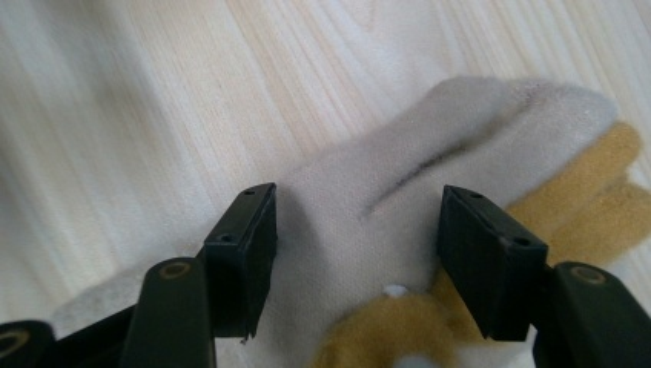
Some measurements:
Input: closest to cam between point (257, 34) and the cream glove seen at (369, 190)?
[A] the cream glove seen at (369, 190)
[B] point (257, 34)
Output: A
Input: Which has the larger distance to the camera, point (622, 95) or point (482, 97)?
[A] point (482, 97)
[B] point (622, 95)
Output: B
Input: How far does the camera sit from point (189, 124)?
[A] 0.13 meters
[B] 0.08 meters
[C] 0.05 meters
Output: A
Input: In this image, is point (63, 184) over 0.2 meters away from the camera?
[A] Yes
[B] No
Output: B
